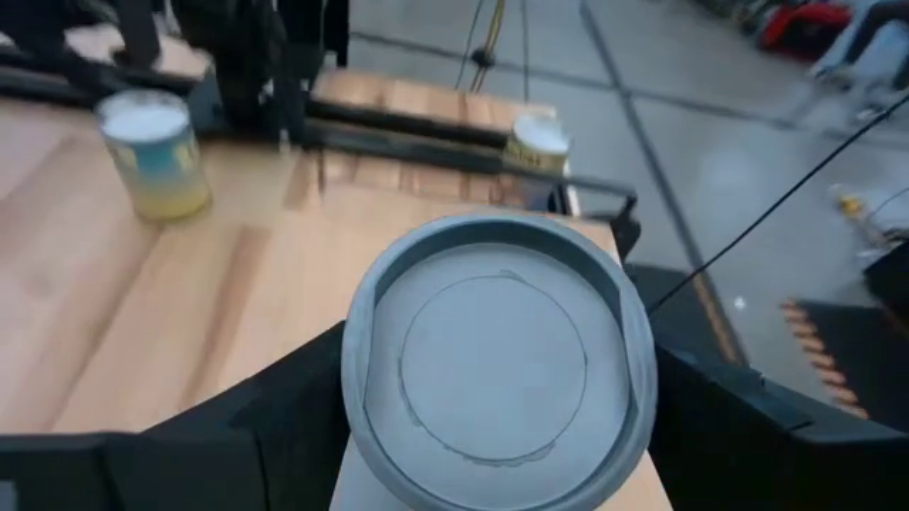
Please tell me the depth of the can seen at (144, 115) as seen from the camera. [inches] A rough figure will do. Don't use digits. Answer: Fifteen inches.
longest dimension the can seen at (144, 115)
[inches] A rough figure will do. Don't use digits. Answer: Four inches.
